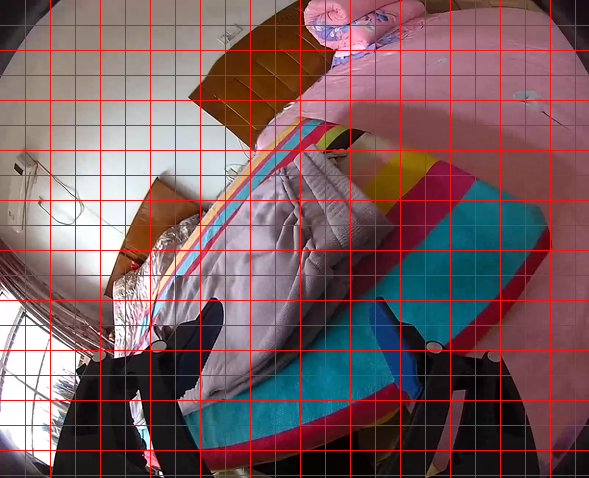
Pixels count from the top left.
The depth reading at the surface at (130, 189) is 57 in.
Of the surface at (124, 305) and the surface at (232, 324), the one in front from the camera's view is the surface at (232, 324).
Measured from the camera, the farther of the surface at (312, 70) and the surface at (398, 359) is the surface at (312, 70).
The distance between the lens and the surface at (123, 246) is 64 in.
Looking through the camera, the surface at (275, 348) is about 6 in away.
